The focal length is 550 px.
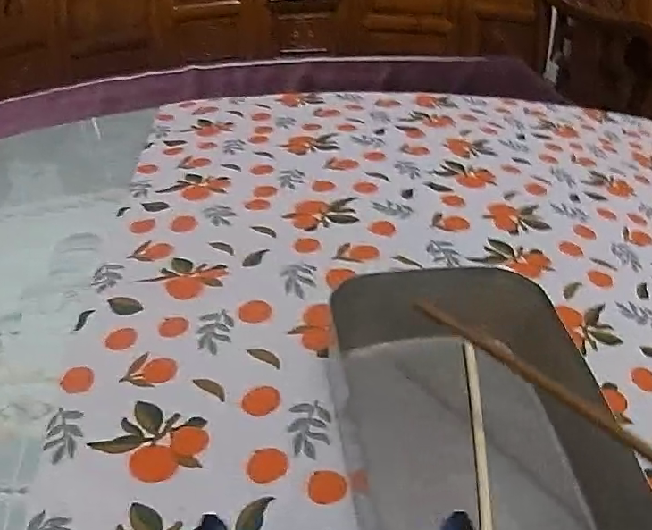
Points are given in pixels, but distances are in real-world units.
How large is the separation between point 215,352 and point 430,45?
1.157 meters

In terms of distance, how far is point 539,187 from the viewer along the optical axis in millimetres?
509

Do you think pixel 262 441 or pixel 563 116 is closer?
pixel 262 441

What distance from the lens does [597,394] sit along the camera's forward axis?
0.780ft

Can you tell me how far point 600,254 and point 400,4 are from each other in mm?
1019

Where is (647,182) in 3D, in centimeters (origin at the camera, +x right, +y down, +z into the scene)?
(36.1, -11.2, 54.9)

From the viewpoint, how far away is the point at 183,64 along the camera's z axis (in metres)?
1.242

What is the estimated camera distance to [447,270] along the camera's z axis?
0.307 metres

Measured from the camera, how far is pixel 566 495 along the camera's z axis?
0.806ft

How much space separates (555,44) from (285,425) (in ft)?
4.035

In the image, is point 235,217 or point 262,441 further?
point 235,217

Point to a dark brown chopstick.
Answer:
(552, 385)

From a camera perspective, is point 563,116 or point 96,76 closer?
point 563,116

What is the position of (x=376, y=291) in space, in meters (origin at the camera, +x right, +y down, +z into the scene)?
(0.028, 0.015, 0.306)

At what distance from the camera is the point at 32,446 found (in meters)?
0.273

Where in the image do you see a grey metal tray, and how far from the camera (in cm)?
(622, 497), 21.2 cm

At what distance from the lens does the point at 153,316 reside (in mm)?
354

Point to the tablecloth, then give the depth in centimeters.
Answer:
[267, 408], 29.3 centimeters

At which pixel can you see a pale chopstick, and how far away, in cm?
(480, 443), 27.2 cm

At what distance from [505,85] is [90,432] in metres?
1.115

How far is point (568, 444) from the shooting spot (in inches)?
10.33
